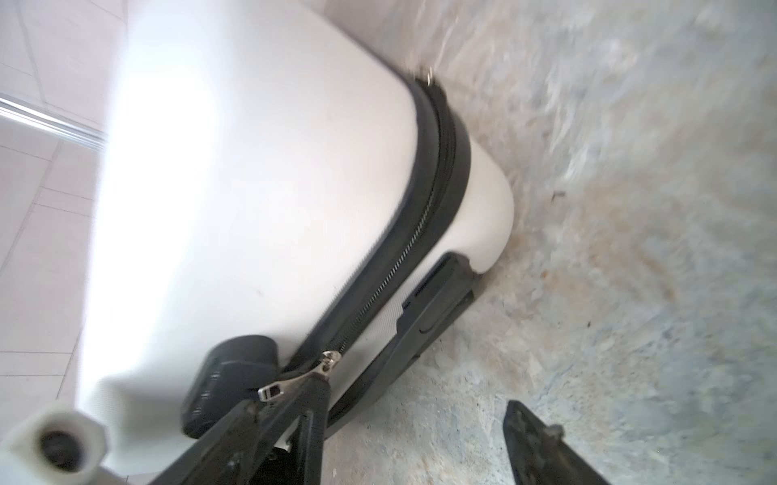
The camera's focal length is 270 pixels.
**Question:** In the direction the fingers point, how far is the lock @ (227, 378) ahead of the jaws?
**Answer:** Approx. 1.1 in.

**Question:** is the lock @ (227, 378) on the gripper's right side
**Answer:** no

